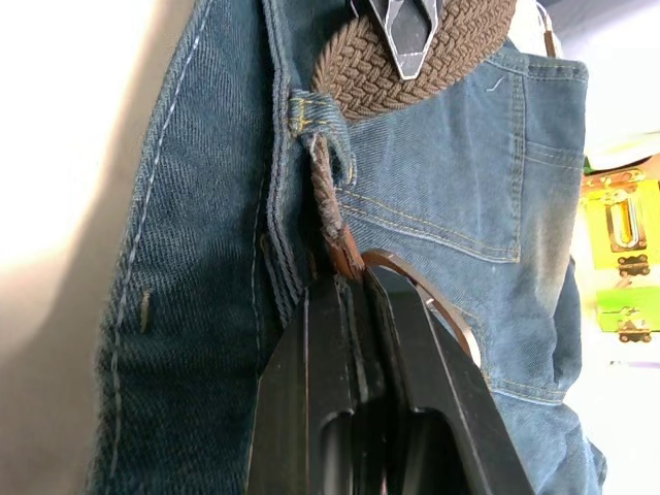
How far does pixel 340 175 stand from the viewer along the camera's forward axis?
0.363ft

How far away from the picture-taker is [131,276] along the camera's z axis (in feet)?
0.280

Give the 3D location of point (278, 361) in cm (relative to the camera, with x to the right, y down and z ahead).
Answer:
(-0.8, 1.8, 6.4)

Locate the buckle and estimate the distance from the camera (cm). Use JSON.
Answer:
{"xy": [409, 39], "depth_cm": 12.4}

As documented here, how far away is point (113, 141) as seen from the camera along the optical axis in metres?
0.097

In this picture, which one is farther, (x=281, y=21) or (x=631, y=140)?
(x=631, y=140)

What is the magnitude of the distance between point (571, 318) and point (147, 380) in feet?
1.095

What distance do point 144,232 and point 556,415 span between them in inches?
11.65

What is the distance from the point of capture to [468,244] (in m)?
0.227

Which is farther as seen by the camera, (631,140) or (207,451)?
(631,140)

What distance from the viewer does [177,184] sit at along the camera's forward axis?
3.77 inches

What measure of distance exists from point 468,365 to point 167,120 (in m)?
0.085

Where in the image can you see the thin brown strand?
(333, 211)

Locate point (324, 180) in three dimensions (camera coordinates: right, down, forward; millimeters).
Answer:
(-2, -15, 95)

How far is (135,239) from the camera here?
88 millimetres

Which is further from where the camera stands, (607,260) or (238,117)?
(607,260)

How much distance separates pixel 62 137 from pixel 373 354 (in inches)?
3.25

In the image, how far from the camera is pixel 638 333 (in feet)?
1.510

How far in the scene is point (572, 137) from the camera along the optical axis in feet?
1.088
